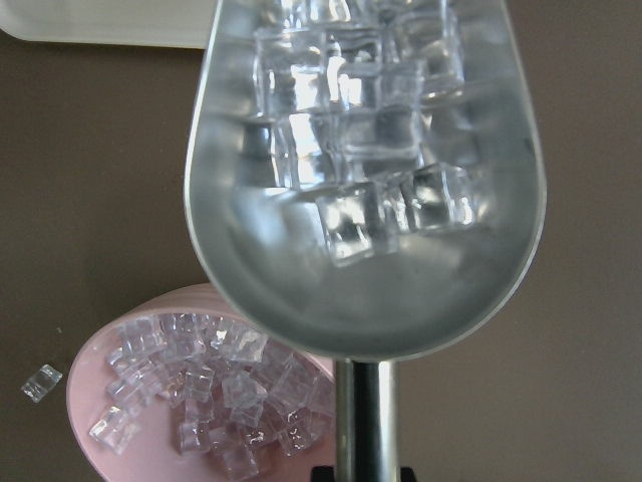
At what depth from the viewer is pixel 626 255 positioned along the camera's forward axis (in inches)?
11.90

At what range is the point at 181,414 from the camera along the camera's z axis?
14.20 inches

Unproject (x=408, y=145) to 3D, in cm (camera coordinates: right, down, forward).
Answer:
(2.6, -2.9, 14.2)

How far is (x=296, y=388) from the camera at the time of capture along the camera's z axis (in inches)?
12.03

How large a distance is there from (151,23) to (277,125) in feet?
0.656

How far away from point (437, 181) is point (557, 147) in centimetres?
18.6

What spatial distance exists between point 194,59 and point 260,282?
8.65 inches

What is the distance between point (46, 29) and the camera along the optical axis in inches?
11.83

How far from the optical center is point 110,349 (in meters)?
0.292

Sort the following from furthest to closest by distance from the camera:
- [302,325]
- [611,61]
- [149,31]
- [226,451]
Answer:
[226,451], [149,31], [611,61], [302,325]

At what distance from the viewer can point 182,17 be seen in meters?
0.286

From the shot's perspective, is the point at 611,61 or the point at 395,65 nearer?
the point at 395,65

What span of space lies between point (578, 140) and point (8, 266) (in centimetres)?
44.2

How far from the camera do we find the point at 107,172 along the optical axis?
0.341 m

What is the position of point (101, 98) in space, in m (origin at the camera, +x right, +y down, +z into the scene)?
(-0.152, -0.097, 0.320)

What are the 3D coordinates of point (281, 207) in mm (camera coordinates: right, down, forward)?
(-12, -10, 141)

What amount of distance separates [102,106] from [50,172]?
72 mm

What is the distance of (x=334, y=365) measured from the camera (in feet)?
0.388

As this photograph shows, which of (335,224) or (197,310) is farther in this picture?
(197,310)

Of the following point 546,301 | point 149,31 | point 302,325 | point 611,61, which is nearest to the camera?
point 302,325

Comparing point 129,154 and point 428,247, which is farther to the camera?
point 129,154

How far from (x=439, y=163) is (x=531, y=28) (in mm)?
170

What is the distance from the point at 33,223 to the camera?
37.0 centimetres
